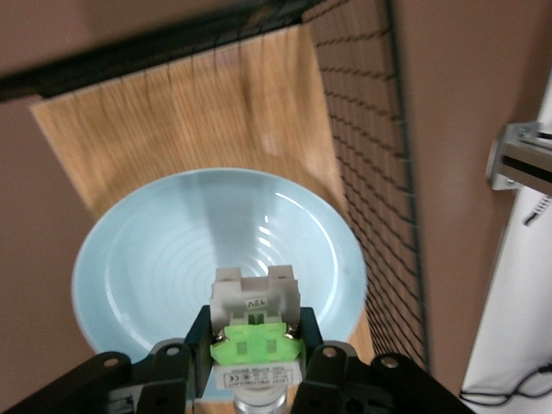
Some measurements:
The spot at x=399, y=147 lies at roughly 121mm from the camera.
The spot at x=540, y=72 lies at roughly 356mm from the camera.
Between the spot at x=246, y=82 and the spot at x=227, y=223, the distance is 84mm.
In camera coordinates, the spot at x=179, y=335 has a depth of 246mm.
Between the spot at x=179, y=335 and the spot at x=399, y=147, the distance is 206mm.
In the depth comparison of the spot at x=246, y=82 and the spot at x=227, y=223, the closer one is the spot at x=246, y=82.
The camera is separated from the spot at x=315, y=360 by 112mm.
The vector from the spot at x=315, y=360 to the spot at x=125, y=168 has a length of 150mm.
